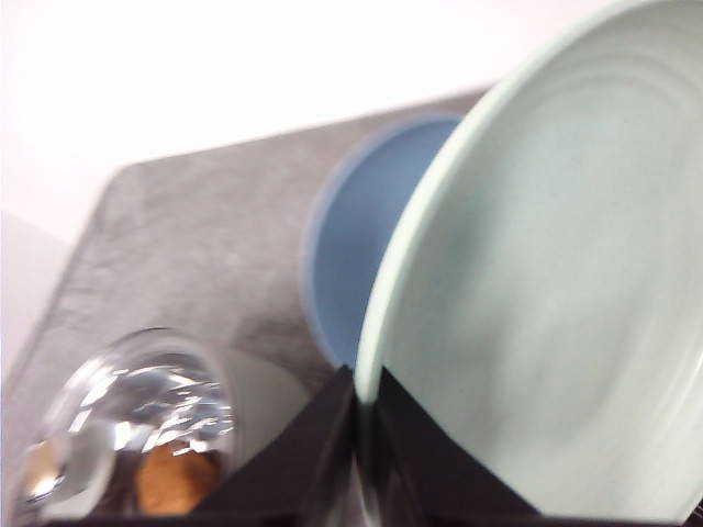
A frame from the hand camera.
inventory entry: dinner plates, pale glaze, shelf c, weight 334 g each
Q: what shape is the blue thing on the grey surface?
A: round, like a disc
Q: From where this photo was taken, how far away is the green plate at <549, 286> (cm)? Tell me briefly.
A: Somewhere near 16 centimetres.
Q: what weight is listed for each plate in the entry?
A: 334 g
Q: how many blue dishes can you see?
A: there's just one blue dish.
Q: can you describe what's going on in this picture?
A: a dark gripper is at the bottom edge, right by the rim of a pale green plate that fills much of the right side. behind it there's a round blue dish on a grey surface, and at the lower left a shiny metallic container with an orange-brown thing in it. the background is plain white.
Q: Now determine: the spot at pixel <583, 423> or the spot at pixel <687, 65>, which is farther from the camera? Tell me briefly.
A: The spot at pixel <583, 423> is deeper.
